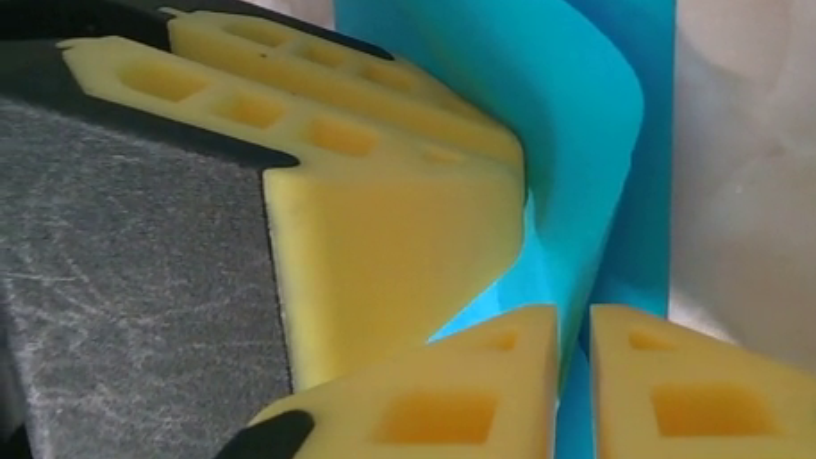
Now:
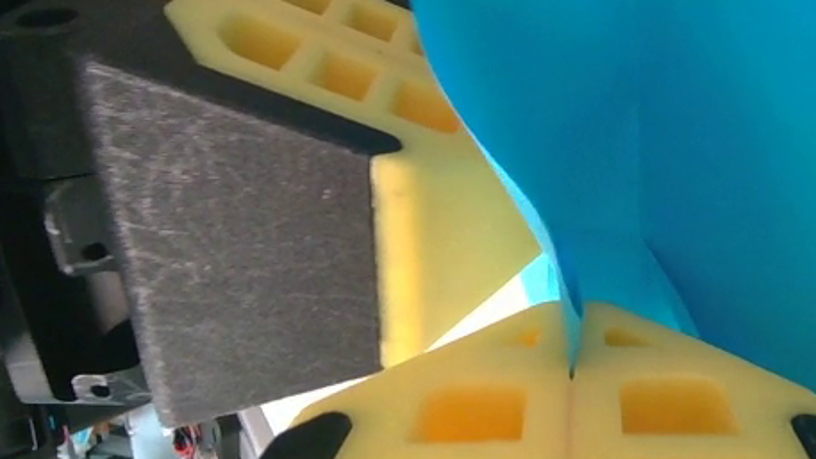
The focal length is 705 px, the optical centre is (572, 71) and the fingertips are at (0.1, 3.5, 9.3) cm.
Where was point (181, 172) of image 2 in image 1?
[62, 207]
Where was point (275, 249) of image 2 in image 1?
[169, 290]
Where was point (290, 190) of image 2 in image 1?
[179, 217]
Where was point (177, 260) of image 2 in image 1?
[63, 314]
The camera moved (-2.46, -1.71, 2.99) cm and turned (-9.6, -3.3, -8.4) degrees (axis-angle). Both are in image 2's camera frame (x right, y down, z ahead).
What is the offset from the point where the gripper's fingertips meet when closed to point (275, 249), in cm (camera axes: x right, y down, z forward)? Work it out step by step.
Same point in image 1: (169, 290)
Lens distortion: small
Without the rotation = (169, 290) rotated by (9.6, 3.3, 8.4) degrees = (215, 108)
Disparity in y = 108 - 249 = -141 px
Pixels from centre = 108 - 71 = 37 px
Depth = (focal length * move down - pixels from centre * move ahead) / disparity = (705 * (-1.71) - 37 * 2.99) / (-141) = (-1205.55 - 110.63) / (-141) = -1316.18 / (-141) = 9.3 cm
Right of the camera = (x - centre x) * depth / focal length = (275 - 572) * 9.3 / 705 = -3.9 cm
Down from the camera = (y - centre y) * depth / focal length = (249 - 71) * 9.3 / 705 = 2.3 cm
Offset = (right, down, depth) - fingertips = (-3.9, 2.3, 9.3) - (0.1, 3.5, 9.3) = (-4.0, -1.2, 0.0) cm
Between the fingers? maybe
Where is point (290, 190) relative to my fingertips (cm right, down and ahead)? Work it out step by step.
Same point in image 1: (179, 217)
Lens distortion: small
Without the rotation = (179, 217) rotated by (9.6, 3.3, 8.4) degrees = (228, 42)
Disparity in y = 42 - 190 = -148 px
Pixels from centre = 42 - 71 = -29 px
Depth = (focal length * move down - pixels from centre * move ahead) / disparity = (705 * (-1.71) - (-29) * 2.99) / (-148) = (-1205.55 - (-86.71)) / (-148) = -1118.84 / (-148) = 7.6 cm
Right of the camera = (x - centre x) * depth / focal length = (290 - 572) * 7.6 / 705 = -3.0 cm
Down from the camera = (y - centre y) * depth / focal length = (190 - 71) * 7.6 / 705 = 1.3 cm
Offset = (right, down, depth) - fingertips = (-3.0, 1.3, 7.6) - (0.1, 3.5, 9.3) = (-3.1, -2.2, -1.7) cm
Between the fingers? no
